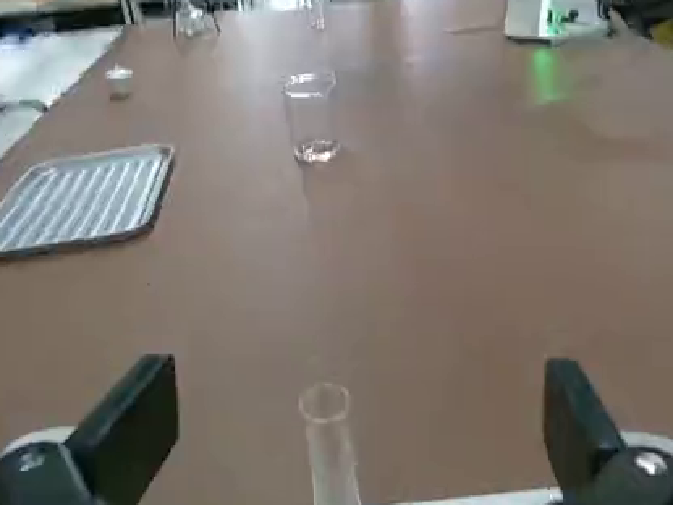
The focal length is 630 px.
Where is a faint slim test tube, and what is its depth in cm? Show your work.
Position in the image: (324, 405)
Edges: (310, 465), (354, 461)
Size in the image = sqrt((354 - 310)^2 + (465 - 461)^2) = 44 px
True size ≈ 1.7 cm
Depth = focal length * true size / size in the image = 630 * 1.7 / 44 = 24.3 cm
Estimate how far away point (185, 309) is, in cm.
57.4
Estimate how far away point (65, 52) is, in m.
1.631
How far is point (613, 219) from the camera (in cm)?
65.9
